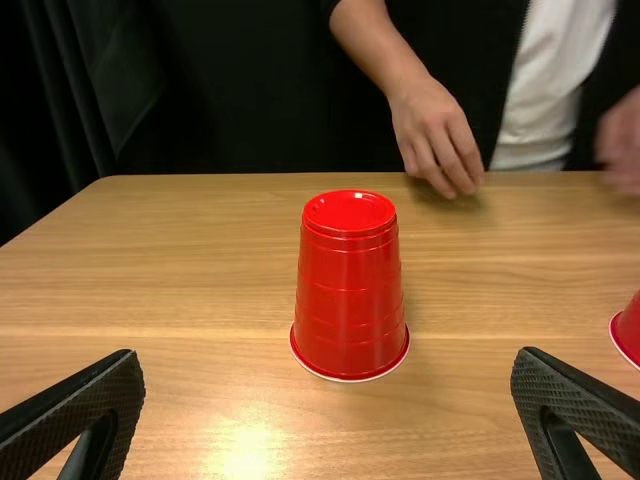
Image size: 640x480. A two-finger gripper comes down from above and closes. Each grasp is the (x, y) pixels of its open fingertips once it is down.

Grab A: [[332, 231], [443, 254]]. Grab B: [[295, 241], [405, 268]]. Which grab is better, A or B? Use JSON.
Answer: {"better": "B", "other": "finger_hits_object"}

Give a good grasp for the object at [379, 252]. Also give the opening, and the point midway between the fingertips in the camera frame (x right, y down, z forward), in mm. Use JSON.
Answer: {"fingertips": [[283, 255], [415, 256]], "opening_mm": 89, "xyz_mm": [17, 12, 265]}

